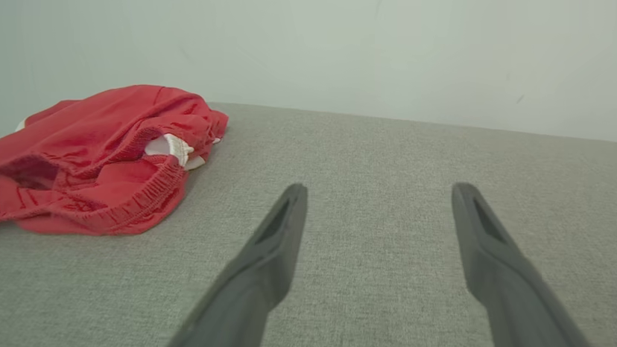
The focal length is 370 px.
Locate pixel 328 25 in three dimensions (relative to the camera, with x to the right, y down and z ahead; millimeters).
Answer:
(34, -236, 585)

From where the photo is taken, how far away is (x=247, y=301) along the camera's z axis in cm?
7.4

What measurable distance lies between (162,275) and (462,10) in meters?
0.54

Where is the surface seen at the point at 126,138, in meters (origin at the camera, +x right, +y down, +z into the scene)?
(-0.139, -0.027, 0.310)

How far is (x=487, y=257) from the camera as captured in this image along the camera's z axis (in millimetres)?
73

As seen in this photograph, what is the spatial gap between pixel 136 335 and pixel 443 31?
0.56 meters

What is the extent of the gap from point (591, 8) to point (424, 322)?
1.926ft

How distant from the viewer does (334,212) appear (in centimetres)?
27.5

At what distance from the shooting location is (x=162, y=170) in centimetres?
26.8

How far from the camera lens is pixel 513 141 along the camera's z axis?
1.290ft

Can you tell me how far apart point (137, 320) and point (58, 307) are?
49mm

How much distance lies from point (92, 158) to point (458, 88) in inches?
20.61

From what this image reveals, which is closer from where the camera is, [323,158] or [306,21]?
[323,158]

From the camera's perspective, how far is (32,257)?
259 millimetres

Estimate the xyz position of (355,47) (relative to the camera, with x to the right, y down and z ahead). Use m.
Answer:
(0.078, -0.207, 0.593)

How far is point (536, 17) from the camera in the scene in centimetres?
51.3

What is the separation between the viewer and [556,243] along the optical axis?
0.771 feet

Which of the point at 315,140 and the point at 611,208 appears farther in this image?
the point at 315,140

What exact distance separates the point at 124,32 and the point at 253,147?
1.403ft

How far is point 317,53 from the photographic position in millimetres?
610

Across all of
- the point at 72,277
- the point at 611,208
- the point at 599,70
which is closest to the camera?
the point at 72,277

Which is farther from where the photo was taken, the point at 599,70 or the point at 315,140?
the point at 599,70

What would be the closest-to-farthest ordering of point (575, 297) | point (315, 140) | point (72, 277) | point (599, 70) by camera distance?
point (575, 297) < point (72, 277) < point (315, 140) < point (599, 70)
